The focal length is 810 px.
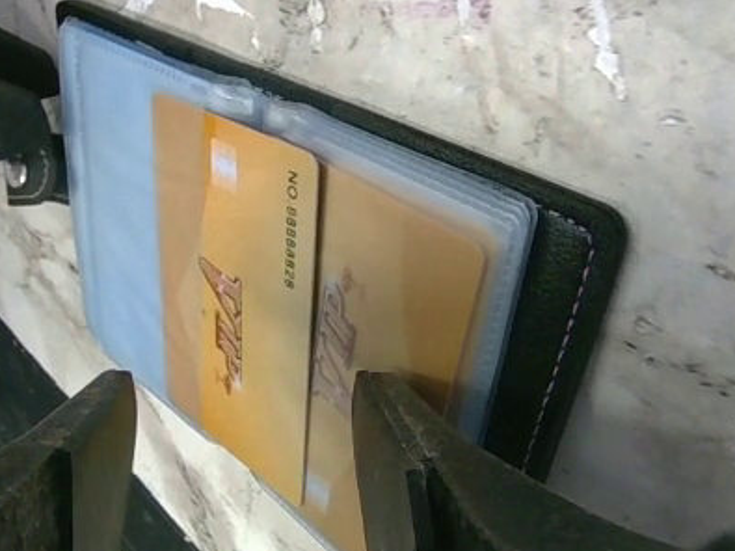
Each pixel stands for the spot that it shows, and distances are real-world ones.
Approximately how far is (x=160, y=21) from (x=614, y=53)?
111 millimetres

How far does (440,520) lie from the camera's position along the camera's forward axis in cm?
8.8

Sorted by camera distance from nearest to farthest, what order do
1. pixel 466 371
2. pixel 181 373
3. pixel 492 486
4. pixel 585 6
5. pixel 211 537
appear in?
pixel 492 486, pixel 585 6, pixel 466 371, pixel 181 373, pixel 211 537

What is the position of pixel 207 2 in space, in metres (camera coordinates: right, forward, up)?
(-0.034, 0.169, 0.058)

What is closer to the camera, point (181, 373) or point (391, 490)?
point (391, 490)

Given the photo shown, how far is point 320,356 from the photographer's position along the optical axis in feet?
0.539

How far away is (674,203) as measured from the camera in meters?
0.114

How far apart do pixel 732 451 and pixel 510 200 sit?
0.048 m

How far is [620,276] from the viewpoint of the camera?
12.3 cm

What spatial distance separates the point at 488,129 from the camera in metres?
0.131

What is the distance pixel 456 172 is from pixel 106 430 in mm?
68

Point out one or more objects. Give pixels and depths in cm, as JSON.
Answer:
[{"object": "gold credit card", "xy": [300, 319], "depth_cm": 16.5}]

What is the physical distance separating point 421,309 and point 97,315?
0.126 meters

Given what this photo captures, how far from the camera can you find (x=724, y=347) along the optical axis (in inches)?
4.54

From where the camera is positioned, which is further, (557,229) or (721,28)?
(557,229)

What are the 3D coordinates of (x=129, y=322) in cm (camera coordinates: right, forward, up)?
(-6.6, 21.8, -1.3)

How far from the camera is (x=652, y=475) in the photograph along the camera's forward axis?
0.130 meters

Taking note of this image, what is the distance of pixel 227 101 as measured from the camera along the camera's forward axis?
16.2cm
